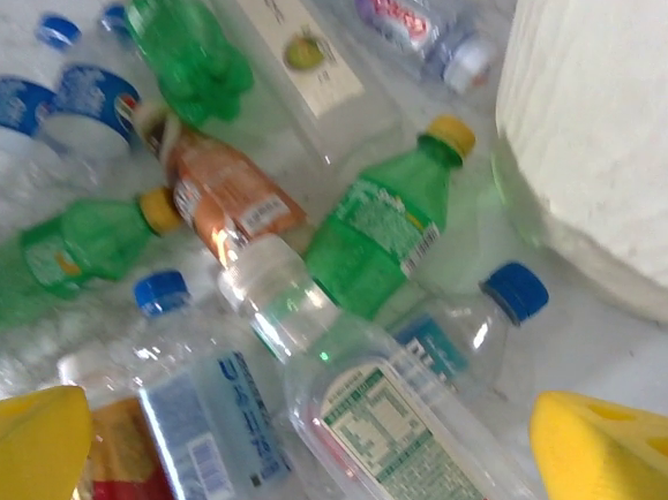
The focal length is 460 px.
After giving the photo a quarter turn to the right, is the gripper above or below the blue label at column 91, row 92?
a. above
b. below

b. below

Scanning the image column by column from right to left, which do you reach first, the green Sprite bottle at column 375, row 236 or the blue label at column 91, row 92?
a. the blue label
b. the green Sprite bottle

b. the green Sprite bottle

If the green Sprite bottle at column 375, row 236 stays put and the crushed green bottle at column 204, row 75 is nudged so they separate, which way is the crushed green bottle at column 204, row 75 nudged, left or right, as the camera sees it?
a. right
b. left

b. left

